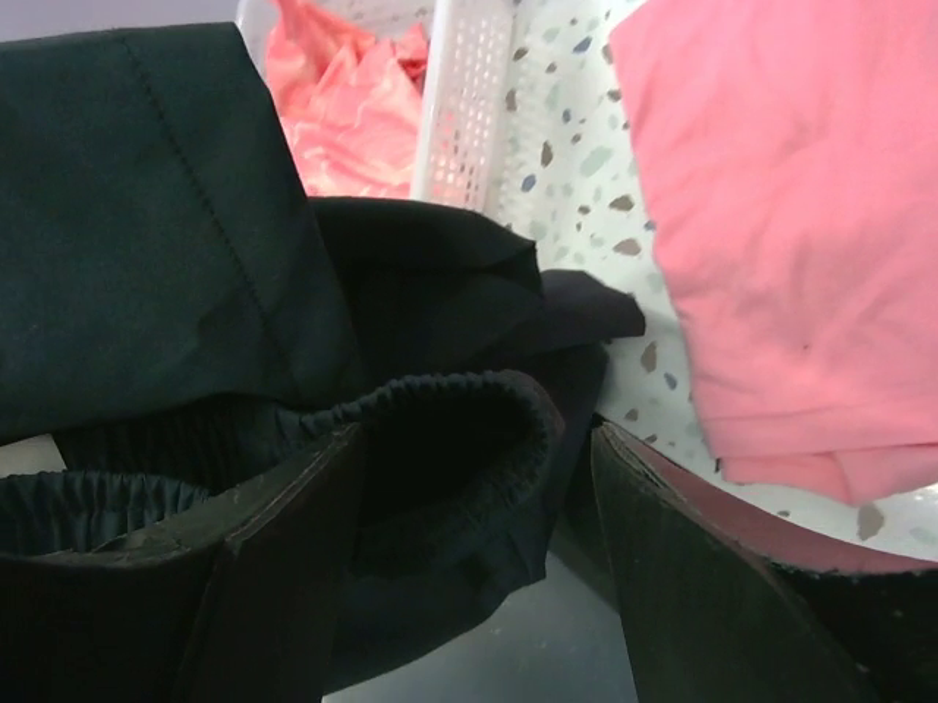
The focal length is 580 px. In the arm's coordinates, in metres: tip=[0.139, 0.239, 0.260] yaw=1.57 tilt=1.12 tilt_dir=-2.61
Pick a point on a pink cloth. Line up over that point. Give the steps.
Pink cloth: at (783, 116)
Going straight down, the gripper lands at: (790, 396)
Offset right in the picture ≈ 0.000 m
Offset up in the picture ≈ 0.152 m
Picture right, in the arm's axes = (cos(yaw), sin(yaw)) = (cos(1.57), sin(1.57)) = (0.001, 1.000)
Picture up, in the arm's axes = (-sin(yaw), cos(yaw)) = (-1.000, 0.001)
Move = offset right · picture right + offset up · picture up = 0.000 · (0.001, 1.000) + 0.152 · (-1.000, 0.001) = (-0.152, 0.000) m
Target = tip + move = (0.139, 0.239) + (-0.152, 0.000) = (-0.013, 0.239) m
Length of the move = √((-0.152)² + 0.000²) = 0.152 m
Lined up to begin with (within 0.02 m)? 0.152 ≥ 0.02, so no
